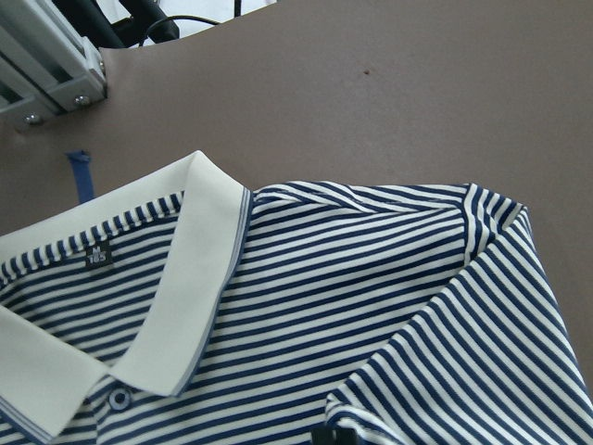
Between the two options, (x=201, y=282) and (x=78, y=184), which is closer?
(x=201, y=282)

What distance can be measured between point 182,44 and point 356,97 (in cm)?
12.5

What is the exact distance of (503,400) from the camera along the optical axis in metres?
0.183

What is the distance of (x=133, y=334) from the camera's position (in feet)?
0.743

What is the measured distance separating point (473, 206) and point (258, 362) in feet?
0.441

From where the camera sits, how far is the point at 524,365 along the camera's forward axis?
0.187 m

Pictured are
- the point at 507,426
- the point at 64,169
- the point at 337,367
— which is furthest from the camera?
the point at 64,169

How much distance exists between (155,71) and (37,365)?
188 mm

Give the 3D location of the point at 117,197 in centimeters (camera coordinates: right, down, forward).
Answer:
(-10.6, -1.4, 25.1)

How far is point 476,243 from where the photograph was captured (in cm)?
20.7

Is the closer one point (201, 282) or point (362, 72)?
point (201, 282)

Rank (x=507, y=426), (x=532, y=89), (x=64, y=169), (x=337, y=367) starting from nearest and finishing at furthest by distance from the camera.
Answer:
(x=507, y=426) → (x=337, y=367) → (x=532, y=89) → (x=64, y=169)

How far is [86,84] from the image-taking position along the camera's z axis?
0.853ft

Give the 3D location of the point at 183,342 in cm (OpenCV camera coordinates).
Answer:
(-5.6, 6.0, 21.2)

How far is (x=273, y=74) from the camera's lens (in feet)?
0.893

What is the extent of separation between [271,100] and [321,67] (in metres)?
0.039

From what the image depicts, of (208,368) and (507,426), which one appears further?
(208,368)

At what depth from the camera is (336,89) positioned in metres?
0.263

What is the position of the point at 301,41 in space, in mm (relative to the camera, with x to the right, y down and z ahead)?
(3, -117, 278)

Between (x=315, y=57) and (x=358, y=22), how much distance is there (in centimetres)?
3.7

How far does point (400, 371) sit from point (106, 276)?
0.536 feet

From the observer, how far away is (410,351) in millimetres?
192

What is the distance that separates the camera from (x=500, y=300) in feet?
0.644
